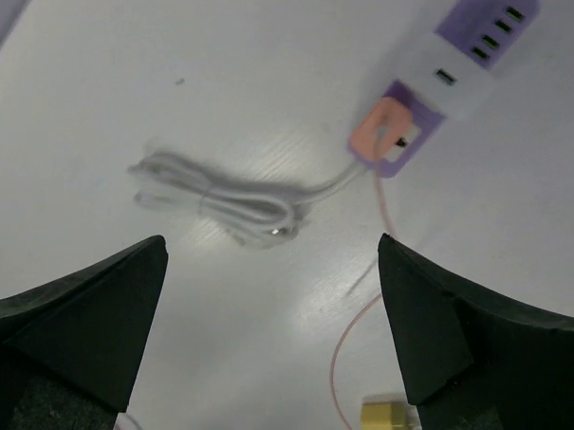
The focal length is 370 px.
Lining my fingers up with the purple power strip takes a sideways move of six inches right.
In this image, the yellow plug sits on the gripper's right.
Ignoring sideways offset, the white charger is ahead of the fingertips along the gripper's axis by four inches.
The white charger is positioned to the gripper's right.
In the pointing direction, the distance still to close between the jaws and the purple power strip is seven inches.
